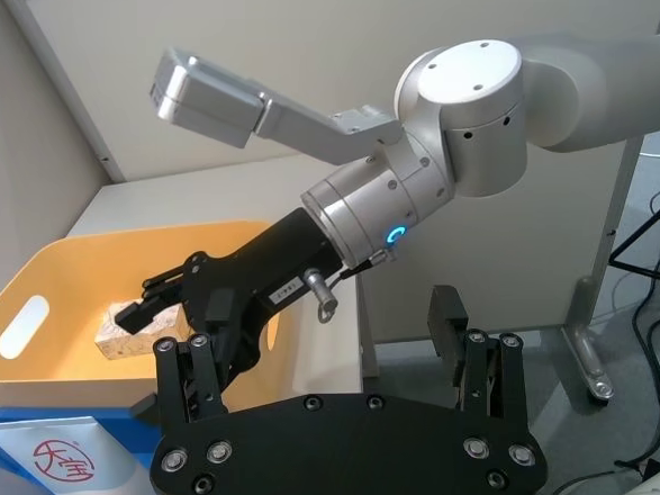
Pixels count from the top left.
Q: How far off is the spot at (544, 414) from whoever took this picture (centimetres)?
A: 125.5
Q: Which of the spot at (577, 357) or the spot at (23, 240) is the shorter distance from the camera?
A: spot at (23, 240)
Q: Find the depth of the spot at (460, 236). (in centimetres)
A: 105.1
Q: Find the distance between the spot at (178, 168) and the camera. (in centimetres)
A: 90.5
